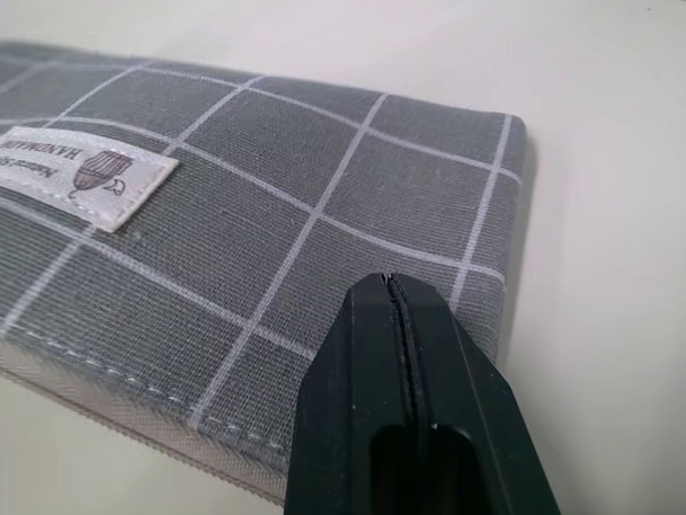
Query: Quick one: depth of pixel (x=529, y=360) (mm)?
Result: 98 millimetres
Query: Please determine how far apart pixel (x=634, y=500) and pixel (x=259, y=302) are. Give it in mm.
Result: 80 millimetres
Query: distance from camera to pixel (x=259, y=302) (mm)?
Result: 95 millimetres
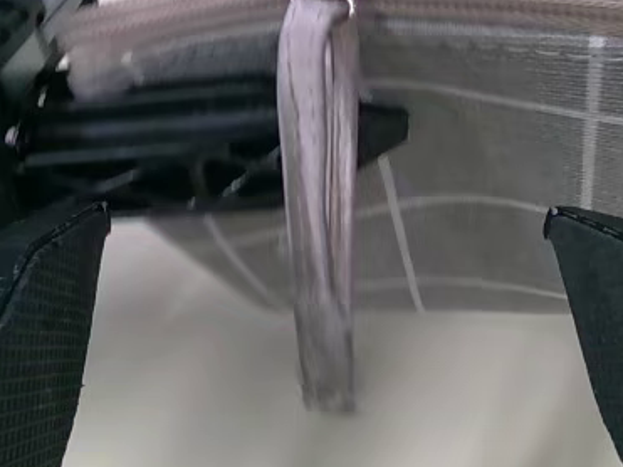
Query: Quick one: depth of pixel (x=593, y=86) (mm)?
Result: 123 millimetres
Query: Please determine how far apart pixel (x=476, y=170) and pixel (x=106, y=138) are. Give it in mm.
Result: 79 millimetres
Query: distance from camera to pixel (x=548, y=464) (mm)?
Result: 183 millimetres
